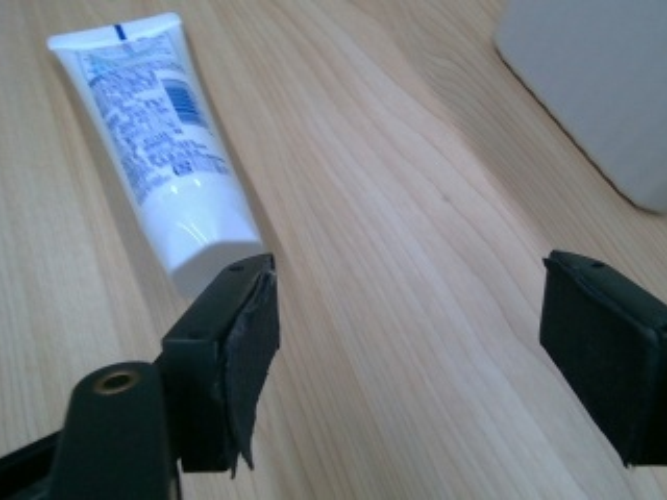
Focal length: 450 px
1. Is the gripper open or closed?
Open
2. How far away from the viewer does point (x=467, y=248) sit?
~20.1 cm
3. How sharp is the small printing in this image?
Blurry and not legible
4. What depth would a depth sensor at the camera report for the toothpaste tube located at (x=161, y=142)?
~18.6 cm
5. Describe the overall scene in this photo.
A white squeeze tube with blue printing lies on a light wood-grain surface. Two black gripper fingers reach in from the lower left and the right. Part of a plain greyish object with rounded corners is visible in the upper right.
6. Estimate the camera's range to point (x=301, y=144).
~22.2 cm
